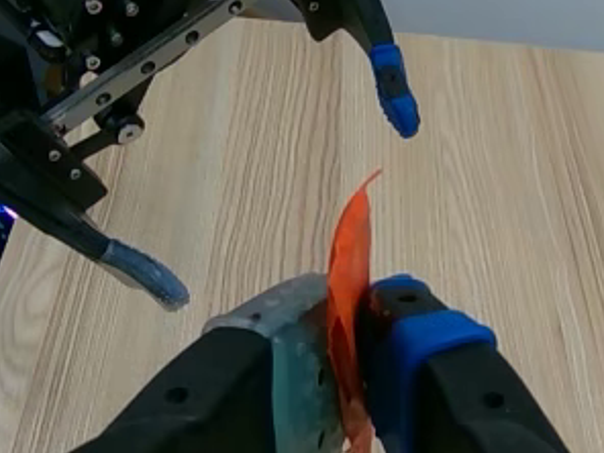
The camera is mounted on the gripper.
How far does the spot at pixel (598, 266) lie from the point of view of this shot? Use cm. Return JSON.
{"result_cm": 52.3}
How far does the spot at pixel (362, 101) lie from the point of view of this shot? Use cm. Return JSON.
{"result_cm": 63.5}
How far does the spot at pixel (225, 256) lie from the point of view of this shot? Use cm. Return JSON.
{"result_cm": 51.9}
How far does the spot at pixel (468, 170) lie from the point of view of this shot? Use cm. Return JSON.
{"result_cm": 58.5}
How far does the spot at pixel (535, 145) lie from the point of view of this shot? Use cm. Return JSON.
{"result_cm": 60.7}
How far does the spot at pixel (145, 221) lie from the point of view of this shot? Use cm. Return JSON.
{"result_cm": 53.8}
